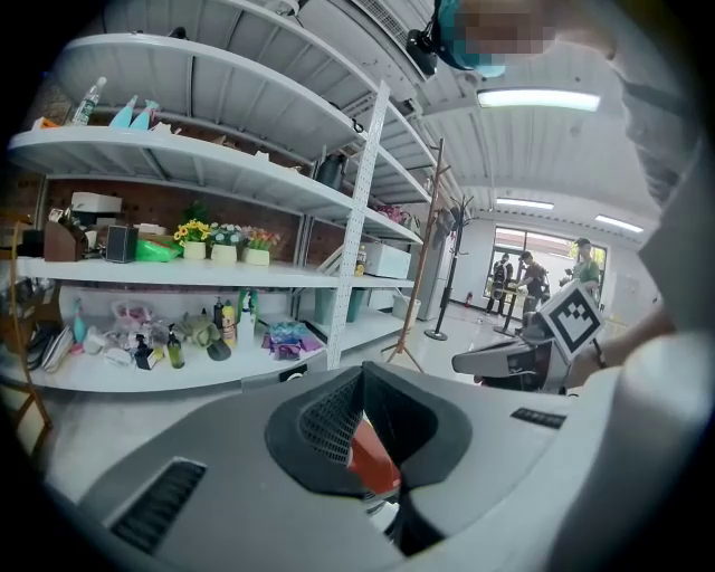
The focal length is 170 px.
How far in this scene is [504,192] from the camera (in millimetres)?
2754

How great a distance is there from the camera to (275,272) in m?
0.72

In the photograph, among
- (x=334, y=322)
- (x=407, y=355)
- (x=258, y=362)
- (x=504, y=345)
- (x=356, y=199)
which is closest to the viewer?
(x=504, y=345)

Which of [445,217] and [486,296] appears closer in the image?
[445,217]

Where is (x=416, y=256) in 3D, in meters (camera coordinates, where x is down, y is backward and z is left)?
(-0.485, -2.518, -0.855)

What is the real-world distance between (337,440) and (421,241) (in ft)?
5.36

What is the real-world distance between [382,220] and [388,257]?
0.34 meters

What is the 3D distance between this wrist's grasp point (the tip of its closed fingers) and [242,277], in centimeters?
64.0

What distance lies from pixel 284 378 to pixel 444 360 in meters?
1.47

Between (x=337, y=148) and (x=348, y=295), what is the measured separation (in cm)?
96.0

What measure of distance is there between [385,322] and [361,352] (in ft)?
1.39

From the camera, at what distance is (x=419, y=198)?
4.929 ft

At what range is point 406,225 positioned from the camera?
1421 millimetres

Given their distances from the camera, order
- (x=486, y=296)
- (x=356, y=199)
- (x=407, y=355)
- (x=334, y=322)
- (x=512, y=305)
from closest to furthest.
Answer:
(x=356, y=199) < (x=334, y=322) < (x=407, y=355) < (x=512, y=305) < (x=486, y=296)

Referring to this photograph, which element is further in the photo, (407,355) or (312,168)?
(407,355)

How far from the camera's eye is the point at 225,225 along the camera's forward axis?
0.67 m

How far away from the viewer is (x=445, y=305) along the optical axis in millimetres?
1897

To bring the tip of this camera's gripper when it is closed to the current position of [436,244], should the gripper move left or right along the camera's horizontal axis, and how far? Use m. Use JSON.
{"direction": "right", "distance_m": 0.492}

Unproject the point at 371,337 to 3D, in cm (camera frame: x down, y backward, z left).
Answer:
(39.1, -127.6, -8.2)

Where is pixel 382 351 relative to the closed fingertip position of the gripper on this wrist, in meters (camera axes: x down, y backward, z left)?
(0.492, -1.274, -0.178)

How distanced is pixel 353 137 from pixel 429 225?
28.10 inches

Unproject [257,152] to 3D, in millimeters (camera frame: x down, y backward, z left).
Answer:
(-555, -518, 423)

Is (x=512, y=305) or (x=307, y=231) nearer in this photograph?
(x=307, y=231)

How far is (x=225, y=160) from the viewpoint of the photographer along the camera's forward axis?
394 millimetres

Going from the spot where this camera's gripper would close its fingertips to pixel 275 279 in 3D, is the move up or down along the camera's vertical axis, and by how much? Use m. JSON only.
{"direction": "up", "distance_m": 0.086}

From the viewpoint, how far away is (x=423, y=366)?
1.25 meters

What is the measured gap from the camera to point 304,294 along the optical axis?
1.46 meters
